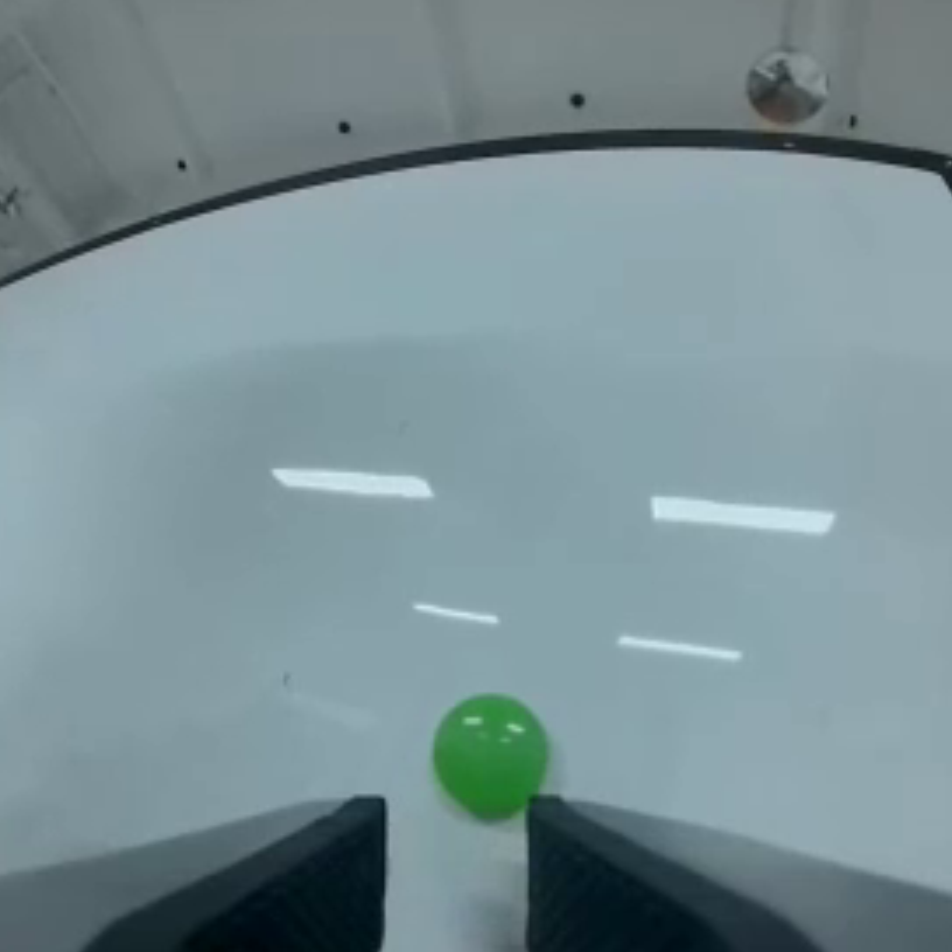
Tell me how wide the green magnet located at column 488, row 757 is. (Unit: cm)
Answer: 3.0
